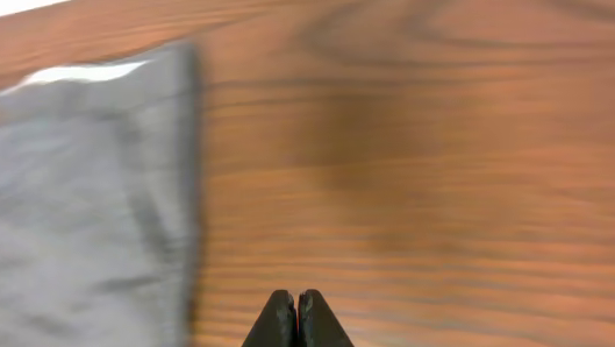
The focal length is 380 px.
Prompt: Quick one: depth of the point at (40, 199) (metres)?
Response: 0.291 metres, roughly.

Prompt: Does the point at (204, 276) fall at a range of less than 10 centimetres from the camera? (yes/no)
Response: no

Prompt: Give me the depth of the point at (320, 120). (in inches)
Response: Approximately 11.9 inches.

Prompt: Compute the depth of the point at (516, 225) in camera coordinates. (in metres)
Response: 0.258 metres or so.

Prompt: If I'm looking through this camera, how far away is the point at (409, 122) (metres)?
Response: Roughly 0.289 metres.

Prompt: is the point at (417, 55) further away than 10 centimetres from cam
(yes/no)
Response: yes

